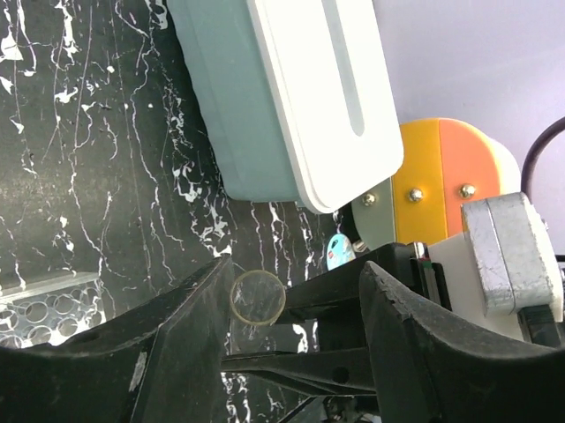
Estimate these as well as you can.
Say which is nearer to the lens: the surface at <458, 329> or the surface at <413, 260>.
the surface at <458, 329>
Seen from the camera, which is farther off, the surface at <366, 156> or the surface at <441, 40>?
the surface at <441, 40>
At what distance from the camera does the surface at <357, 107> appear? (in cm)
42.3 cm
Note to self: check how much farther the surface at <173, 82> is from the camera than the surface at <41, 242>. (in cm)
10.6 cm
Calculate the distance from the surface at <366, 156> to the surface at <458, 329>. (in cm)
36.5 cm
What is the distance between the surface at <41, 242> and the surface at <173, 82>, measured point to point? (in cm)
21.4 cm
